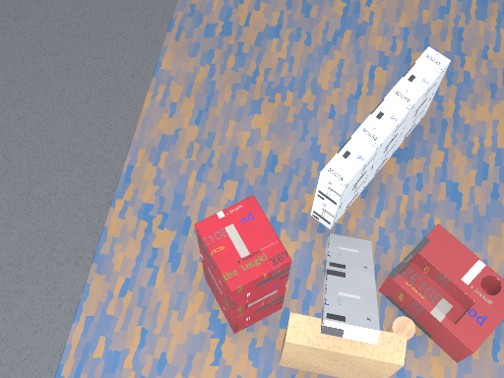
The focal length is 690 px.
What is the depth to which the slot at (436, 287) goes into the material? 1.5 inches
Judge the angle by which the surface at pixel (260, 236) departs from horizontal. 0°
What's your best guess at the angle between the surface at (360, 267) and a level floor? 48°
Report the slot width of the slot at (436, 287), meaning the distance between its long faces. 1.6 inches
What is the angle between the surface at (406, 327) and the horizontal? 0°
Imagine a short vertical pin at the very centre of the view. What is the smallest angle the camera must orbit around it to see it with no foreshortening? 66°
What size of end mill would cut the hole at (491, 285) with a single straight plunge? 1.0 inches
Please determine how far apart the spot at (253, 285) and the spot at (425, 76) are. 15.0 inches
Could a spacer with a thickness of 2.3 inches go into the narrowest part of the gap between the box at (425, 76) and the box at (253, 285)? yep
